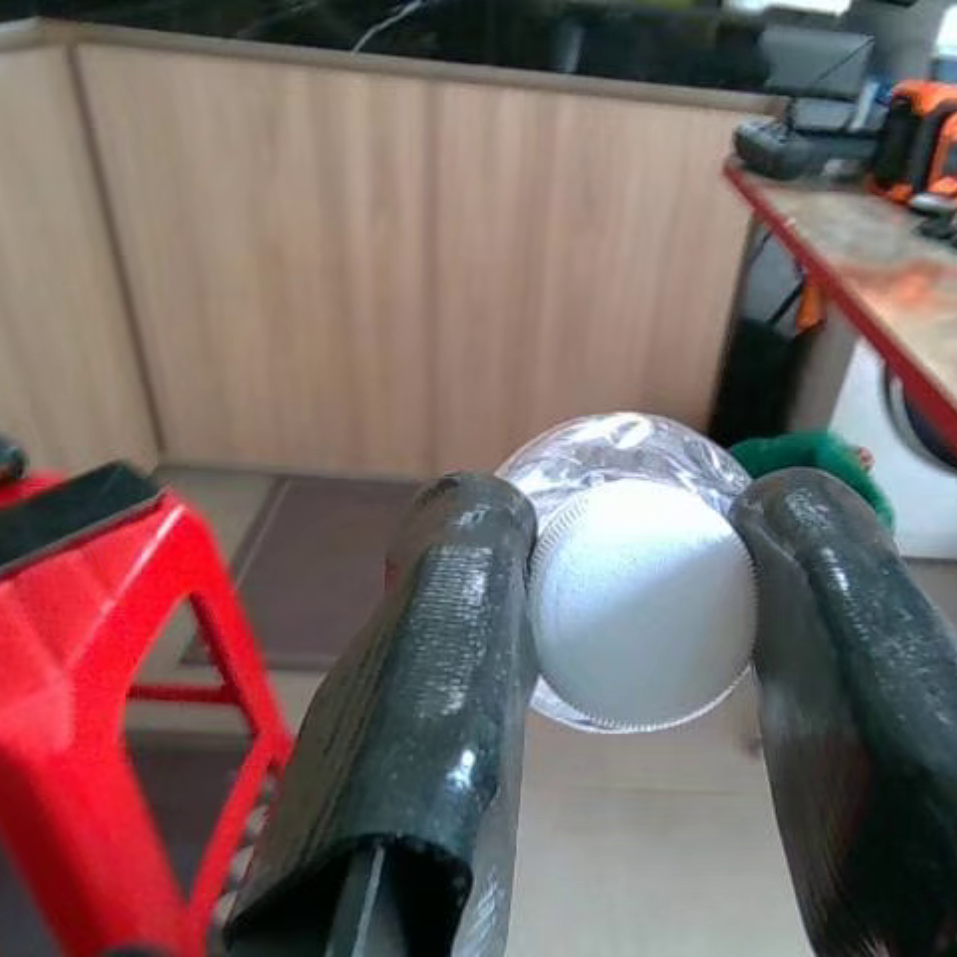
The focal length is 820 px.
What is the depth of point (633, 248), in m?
1.184
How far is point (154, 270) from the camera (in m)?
1.202
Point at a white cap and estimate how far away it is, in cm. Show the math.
Location: (640, 589)
Edge pixels: (642, 481), (642, 728)
Span in the image = 728 - 481 = 247 px
True span ≈ 2.8 cm
Depth = focal length * true span / span in the image = 820 * 2.8 / 247 = 9.3 cm
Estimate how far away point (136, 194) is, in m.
1.143
